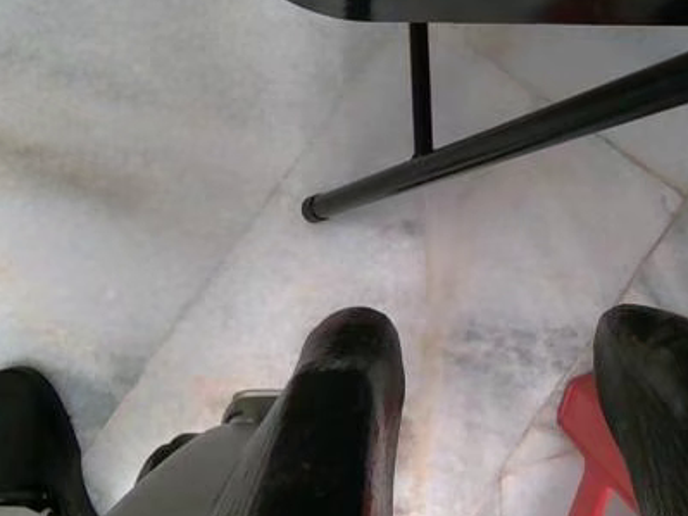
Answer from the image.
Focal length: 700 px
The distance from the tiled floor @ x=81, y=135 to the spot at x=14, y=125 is 61 mm.
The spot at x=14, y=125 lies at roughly 677 mm from the camera.
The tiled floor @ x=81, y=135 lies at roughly 673 mm from the camera.
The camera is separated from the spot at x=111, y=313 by 661 mm.
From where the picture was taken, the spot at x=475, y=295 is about 642 mm away.
